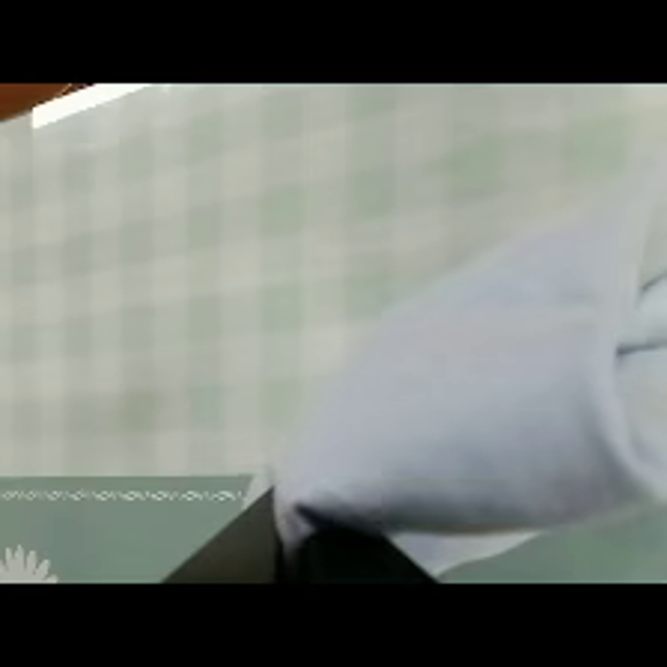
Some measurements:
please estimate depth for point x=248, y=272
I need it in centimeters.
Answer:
About 58.6 centimeters
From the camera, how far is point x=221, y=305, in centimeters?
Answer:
About 60.0 centimeters
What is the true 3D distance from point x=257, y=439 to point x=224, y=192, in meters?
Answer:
About 0.216 meters
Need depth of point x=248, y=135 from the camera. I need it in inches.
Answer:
About 22.8 inches
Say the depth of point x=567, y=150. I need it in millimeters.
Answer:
About 464 millimeters
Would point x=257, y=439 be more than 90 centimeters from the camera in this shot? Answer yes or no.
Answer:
No
